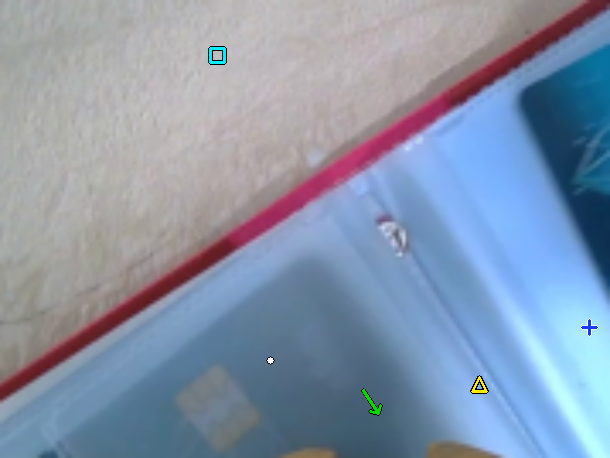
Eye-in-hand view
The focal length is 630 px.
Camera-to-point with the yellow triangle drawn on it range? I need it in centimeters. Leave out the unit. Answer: 10.1
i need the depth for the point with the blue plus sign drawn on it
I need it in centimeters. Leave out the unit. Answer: 10.3
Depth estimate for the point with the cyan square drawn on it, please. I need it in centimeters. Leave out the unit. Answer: 10.6
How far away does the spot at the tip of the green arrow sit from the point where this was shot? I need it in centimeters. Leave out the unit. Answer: 9.7
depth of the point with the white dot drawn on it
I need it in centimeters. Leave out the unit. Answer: 9.5
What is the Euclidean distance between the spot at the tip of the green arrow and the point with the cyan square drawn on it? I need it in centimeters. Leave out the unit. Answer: 6.4
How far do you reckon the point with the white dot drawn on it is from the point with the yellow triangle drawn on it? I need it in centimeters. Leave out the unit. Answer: 3.5
